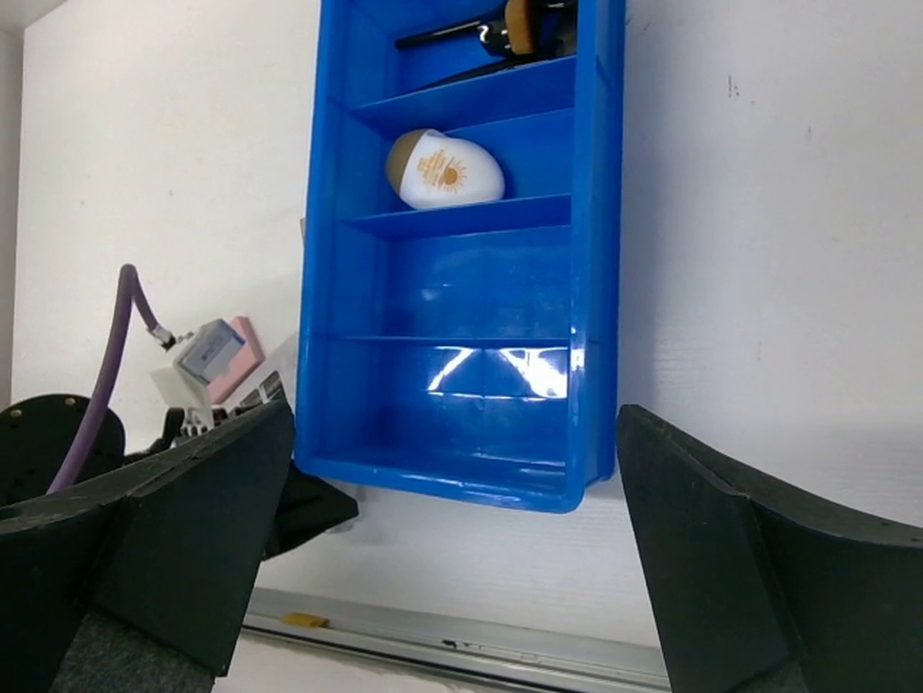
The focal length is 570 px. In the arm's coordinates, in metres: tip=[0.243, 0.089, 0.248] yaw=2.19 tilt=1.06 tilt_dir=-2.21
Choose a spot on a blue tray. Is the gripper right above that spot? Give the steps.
Blue tray: pixel (456, 367)
Spot straight below the gripper: (650, 409)
Offset right in the picture ≈ -0.134 m
Offset up in the picture ≈ 0.029 m
Picture right, in the arm's axes = (cos(yaw), sin(yaw)) = (cos(2.19), sin(2.19)) = (-0.580, 0.814)
Picture up, in the arm's axes = (-sin(yaw), cos(yaw)) = (-0.814, -0.580)
Move = offset right × picture right + offset up × picture up = -0.134 × (-0.580, 0.814) + 0.029 × (-0.814, -0.580) = (0.054, -0.126) m
Goal = tip + move = (0.243, 0.089) + (0.054, -0.126) = (0.297, -0.037) m
Length of the move = √(0.054² + (-0.126)²) = 0.137 m
Lined up (within 0.02 m)? 0.137 ≥ 0.02, so no
